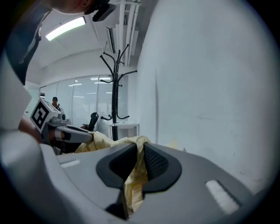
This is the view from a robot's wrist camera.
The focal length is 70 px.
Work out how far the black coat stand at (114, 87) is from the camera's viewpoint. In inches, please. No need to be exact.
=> The black coat stand at (114, 87) appears at a camera distance of 21 inches.
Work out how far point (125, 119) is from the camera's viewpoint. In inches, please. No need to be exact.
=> Point (125, 119) appears at a camera distance of 85 inches.
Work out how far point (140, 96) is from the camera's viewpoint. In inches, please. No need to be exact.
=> Point (140, 96) appears at a camera distance of 57 inches.
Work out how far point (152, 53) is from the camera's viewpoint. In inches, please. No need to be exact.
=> Point (152, 53) appears at a camera distance of 27 inches.
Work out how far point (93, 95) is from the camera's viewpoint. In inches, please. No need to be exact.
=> Point (93, 95) appears at a camera distance of 78 inches.
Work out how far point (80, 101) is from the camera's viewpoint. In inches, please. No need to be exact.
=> Point (80, 101) appears at a camera distance of 74 inches.
